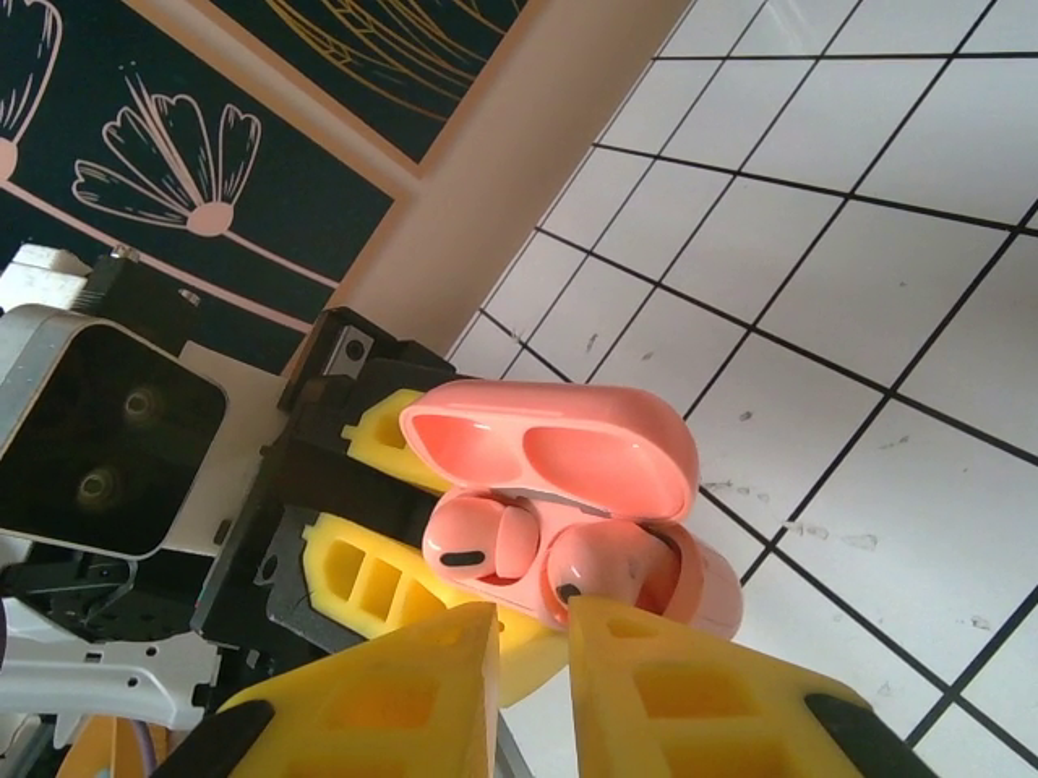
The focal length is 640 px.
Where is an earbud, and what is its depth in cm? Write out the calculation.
Location: (477, 535)
Opposite edges: (424, 537), (539, 537)
Size in the image = 539 - 424 = 115 px
Physical size ~ 2.1 cm
Distance from the camera = focal length * physical size / size in the image = 640 * 2.1 / 115 = 11.7 cm
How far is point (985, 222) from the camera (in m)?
0.330
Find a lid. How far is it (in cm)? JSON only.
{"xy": [610, 449], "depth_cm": 9.6}
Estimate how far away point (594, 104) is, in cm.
70.0
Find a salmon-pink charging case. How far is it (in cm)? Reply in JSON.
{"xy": [568, 454], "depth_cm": 10.3}
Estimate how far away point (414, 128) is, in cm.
63.9
